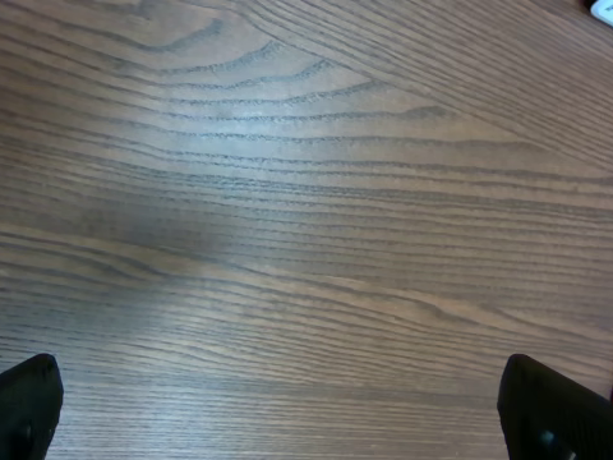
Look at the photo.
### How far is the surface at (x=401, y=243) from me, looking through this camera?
10.9 inches

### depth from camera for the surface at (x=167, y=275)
8.7 inches

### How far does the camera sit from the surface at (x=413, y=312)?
11.5 inches

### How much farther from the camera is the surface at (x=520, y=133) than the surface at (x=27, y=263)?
4.1 inches

